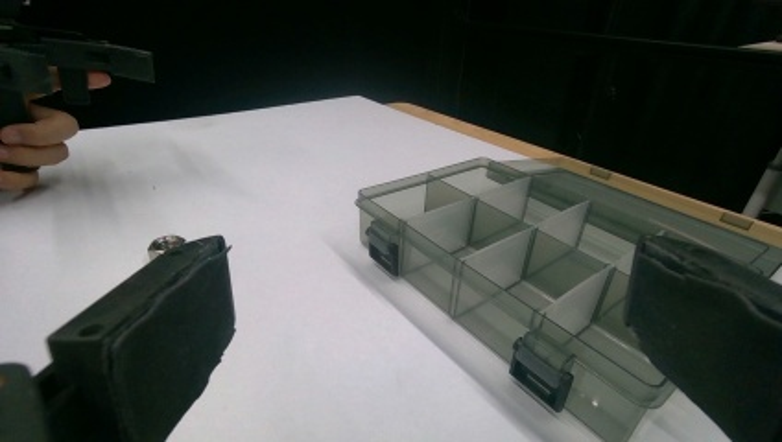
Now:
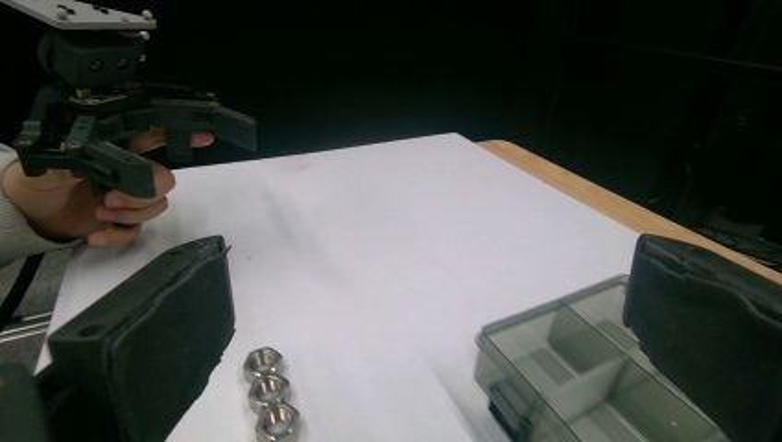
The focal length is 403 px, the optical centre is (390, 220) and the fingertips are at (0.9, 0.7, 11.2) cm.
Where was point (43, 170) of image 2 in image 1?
out of view
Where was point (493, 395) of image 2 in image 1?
[369, 237]
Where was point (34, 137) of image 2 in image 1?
out of view
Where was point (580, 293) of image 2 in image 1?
[446, 170]
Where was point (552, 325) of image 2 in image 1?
[426, 192]
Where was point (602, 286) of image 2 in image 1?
[465, 166]
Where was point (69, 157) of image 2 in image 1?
out of view
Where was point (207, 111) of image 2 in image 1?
[102, 51]
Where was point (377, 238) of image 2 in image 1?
[281, 167]
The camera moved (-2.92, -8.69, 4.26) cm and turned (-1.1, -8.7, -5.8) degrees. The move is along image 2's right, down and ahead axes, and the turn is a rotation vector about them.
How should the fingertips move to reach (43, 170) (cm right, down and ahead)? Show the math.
Same point in image 1: out of view, so can't triangulate
Depth ≈ 23.1 cm
Right of the camera ≈ -20.1 cm
Down from the camera ≈ -2.9 cm
From the fingertips = (right, down, depth) - fingertips = (-20.1, -2.9, 23.1) - (0.9, 0.7, 11.2) = (-21.0, -3.6, 11.9) cm
Is that point where the fingertips would close? no
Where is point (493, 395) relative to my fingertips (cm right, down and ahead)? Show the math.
Same point in image 1: (369, 237)
Lens distortion: small
Corrected for the turn = (369, 237) rotated by (1.1, 8.7, 5.8) degrees = (429, 230)
Shift in y = 230 - 395 = -165 px
Pixels from centre = 230 - 220 = 10 px
Depth = (focal length × move down - pixels from centre × move ahead) / shift = (403 × (-8.69) - 10 × 4.26) / (-165) = (-3502.07 - 42.6) / (-165) = -3544.67 / (-165) = 21.5 cm
Right of the camera = (x - centre x) × depth / focal length = (493 - 390) × 21.5 / 403 = 5.5 cm
Down from the camera = (y - centre y) × depth / focal length = (395 - 220) × 21.5 / 403 = 9.3 cm
From the fingertips = (right, down, depth) - fingertips = (5.5, 9.3, 21.5) - (0.9, 0.7, 11.2) = (4.6, 8.6, 10.3) cm
Is that point where the fingertips would close? no
